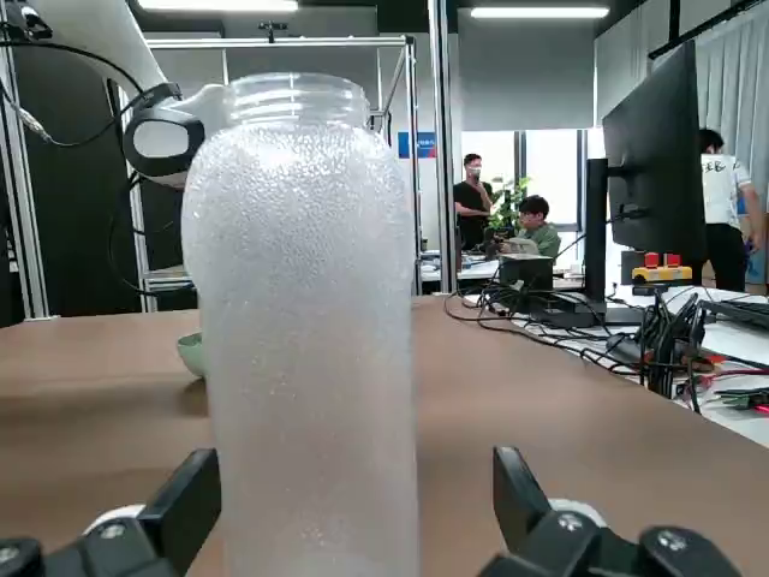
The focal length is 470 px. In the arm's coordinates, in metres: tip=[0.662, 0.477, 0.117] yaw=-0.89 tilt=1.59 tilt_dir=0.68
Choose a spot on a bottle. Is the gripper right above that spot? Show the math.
Bottle: at (297, 225)
Spot straight below the gripper: below the picture
Offset right in the picture ≈ -0.017 m
Offset up in the picture ≈ 0.002 m
Picture right, in the arm's axes = (cos(yaw), sin(yaw)) = (cos(-0.89), sin(-0.89)) = (0.629, -0.777)
Picture up, in the arm's axes = (-sin(yaw), cos(yaw)) = (0.777, 0.629)
Move = offset right * picture right + offset up * picture up = -0.017 * (0.629, -0.777) + 0.002 * (0.777, 0.629) = (-0.009, 0.014) m
New position = tip + move = (0.662, 0.477) + (-0.009, 0.014) = (0.653, 0.491) m
Distance to move = sqrt((-0.009)^2 + 0.014^2) = 0.017 m
Lined up (within 0.02 m)? 0.017 < 0.02, so yes
